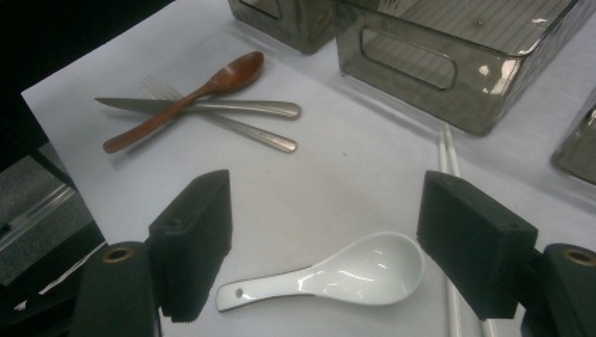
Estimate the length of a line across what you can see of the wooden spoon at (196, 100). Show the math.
Physical size: about 17.4 cm
Edge pixels: (114, 152), (263, 59)
Apparent size = sqrt((263 - 114)^2 + (152 - 59)^2) = 176 px
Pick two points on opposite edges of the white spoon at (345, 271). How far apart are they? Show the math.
Physical size: about 12.4 cm
Edge pixels: (226, 284), (423, 264)
Apparent size = sqrt((423 - 226)^2 + (284 - 264)^2) = 198 px
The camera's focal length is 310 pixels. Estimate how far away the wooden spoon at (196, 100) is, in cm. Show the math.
Depth = focal length * physical size / apparent size = 310 * 17.4 / 176 = 30.6 cm
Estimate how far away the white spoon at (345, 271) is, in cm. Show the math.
Depth = focal length * physical size / apparent size = 310 * 12.4 / 198 = 19.4 cm
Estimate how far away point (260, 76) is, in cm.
32.9
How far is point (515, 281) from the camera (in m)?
0.07
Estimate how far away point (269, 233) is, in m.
0.23
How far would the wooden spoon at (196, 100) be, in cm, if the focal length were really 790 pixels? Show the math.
Depth = focal length * physical size / apparent size = 790 * 17.4 / 176 = 78.1 cm
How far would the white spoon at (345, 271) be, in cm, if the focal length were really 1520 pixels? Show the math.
Depth = focal length * physical size / apparent size = 1520 * 12.4 / 198 = 95.2 cm
